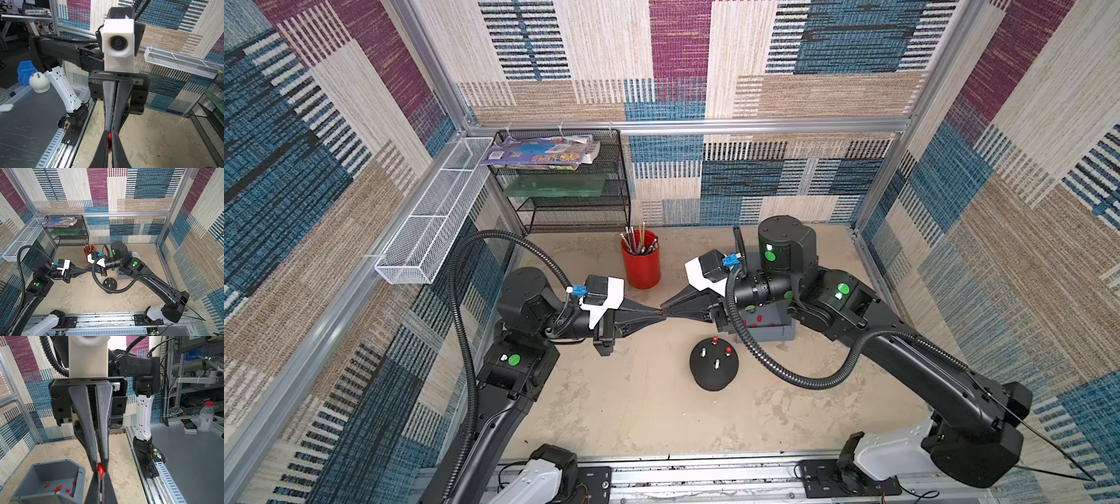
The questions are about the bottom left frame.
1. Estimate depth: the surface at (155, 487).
49.7 cm
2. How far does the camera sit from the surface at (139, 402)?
45.6 cm
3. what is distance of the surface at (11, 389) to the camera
66.5 cm
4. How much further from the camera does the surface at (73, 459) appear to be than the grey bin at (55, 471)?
12.8 cm
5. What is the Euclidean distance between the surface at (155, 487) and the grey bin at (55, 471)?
46.3 cm
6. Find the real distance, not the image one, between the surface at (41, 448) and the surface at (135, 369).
83.1 cm
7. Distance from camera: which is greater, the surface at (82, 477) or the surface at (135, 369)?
The surface at (82, 477)
